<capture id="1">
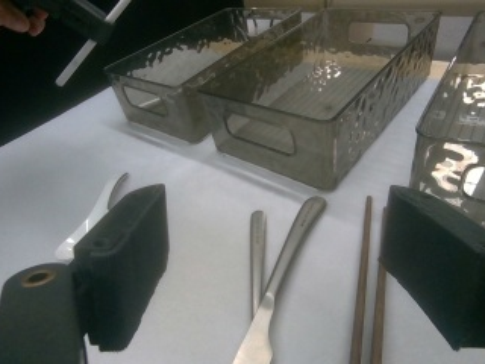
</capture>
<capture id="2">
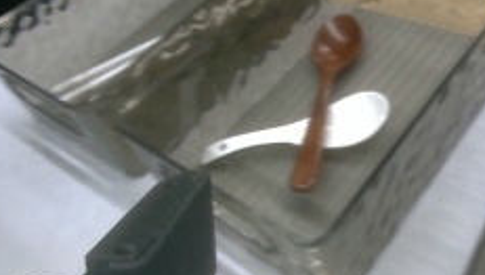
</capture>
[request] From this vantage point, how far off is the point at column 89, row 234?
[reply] About 328 millimetres.
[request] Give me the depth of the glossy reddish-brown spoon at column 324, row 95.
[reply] About 319 millimetres.
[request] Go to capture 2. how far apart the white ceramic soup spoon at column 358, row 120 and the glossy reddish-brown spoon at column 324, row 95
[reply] About 35 millimetres.
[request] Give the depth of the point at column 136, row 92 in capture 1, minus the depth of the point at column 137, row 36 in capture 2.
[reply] -65 millimetres.
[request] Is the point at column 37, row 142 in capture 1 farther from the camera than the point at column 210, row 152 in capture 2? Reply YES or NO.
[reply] YES.
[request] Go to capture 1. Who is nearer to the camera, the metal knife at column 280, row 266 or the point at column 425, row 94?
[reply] The metal knife at column 280, row 266.
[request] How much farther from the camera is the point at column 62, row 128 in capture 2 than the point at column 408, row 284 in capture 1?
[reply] 294 millimetres.
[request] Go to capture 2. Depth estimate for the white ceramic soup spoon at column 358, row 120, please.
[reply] About 295 millimetres.
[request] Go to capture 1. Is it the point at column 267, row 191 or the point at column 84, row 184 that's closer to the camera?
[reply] The point at column 267, row 191.
